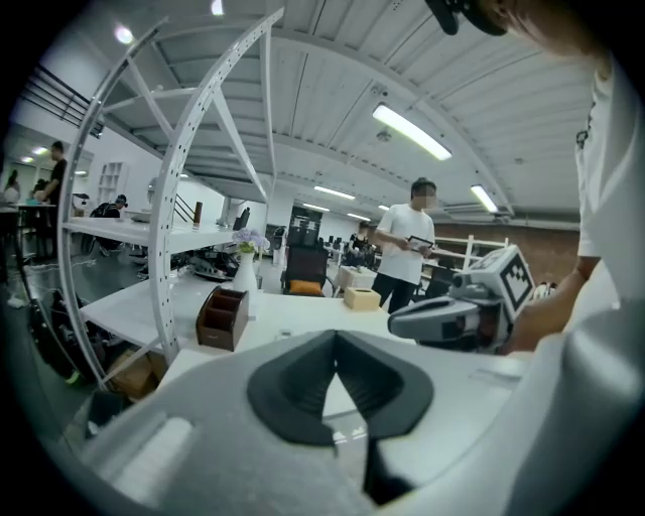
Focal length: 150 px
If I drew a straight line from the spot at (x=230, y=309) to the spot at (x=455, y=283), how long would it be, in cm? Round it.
Roughly 54 centimetres.
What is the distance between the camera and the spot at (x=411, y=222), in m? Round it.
Roughly 1.07 metres.
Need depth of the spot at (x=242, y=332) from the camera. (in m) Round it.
Roughly 0.40 metres.
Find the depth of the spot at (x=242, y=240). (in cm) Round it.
Roughly 52 centimetres.
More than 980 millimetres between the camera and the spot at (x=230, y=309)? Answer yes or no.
No.
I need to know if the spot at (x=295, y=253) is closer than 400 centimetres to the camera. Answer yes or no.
Yes.
